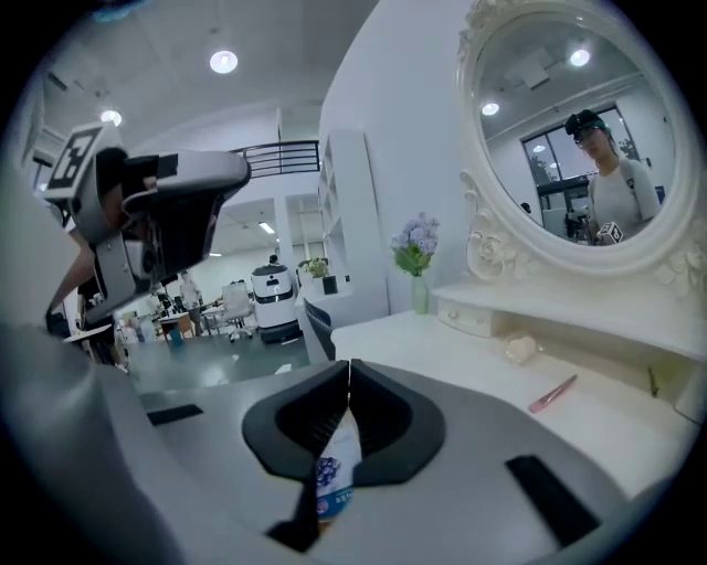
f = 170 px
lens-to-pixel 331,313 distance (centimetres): 104
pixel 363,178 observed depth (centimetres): 100
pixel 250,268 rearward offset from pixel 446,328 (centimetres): 361
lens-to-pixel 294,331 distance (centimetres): 225
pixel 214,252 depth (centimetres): 369
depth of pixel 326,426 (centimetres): 8
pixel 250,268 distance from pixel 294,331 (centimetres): 280
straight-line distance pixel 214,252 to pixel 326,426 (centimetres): 528
